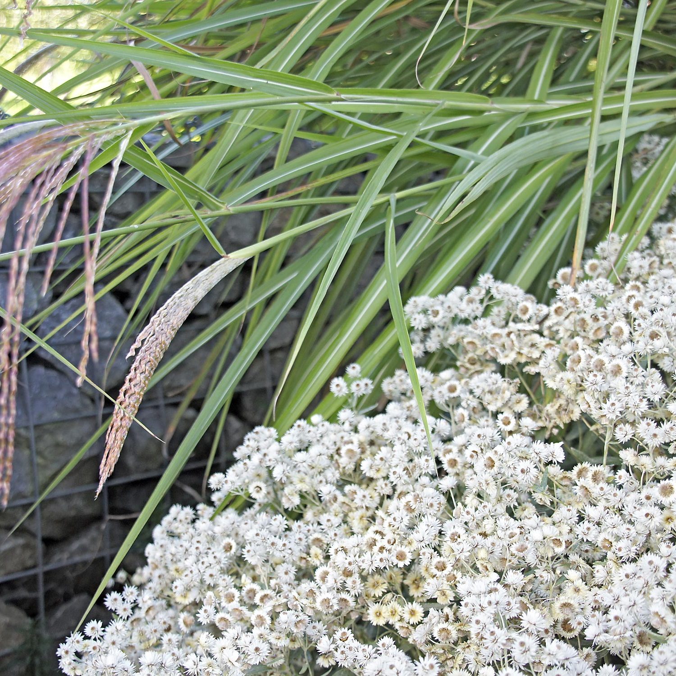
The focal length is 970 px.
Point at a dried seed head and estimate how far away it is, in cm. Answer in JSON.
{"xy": [155, 353], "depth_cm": 80.0}
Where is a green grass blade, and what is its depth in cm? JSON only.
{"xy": [350, 235], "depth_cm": 93.8}
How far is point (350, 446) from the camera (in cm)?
101.0
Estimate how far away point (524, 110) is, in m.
1.127
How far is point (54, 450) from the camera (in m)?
1.407
